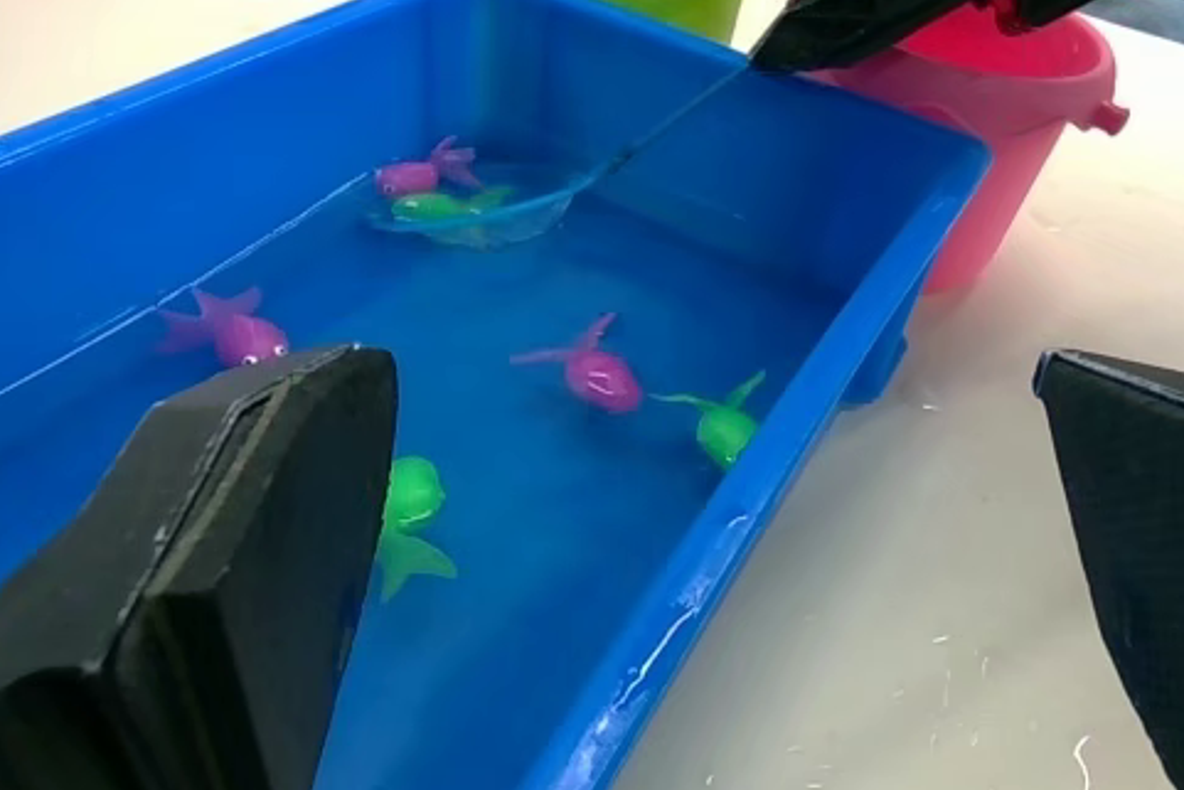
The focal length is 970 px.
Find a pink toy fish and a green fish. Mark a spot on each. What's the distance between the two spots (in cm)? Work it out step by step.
Pink toy fish: at (227, 326), depth: about 26.5 cm
Green fish: at (720, 429), depth: about 26.1 cm
Difference across the image: about 13.8 cm
Depth difference = 26.5 - 26.1 = 0.4 cm
Total distance = sqrt(difference across the image^2 + depth difference^2) = sqrt(13.8^2 + 0.4^2) = 13.8 cm
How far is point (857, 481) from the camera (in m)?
0.276
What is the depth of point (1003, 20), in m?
0.293
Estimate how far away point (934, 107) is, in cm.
27.6
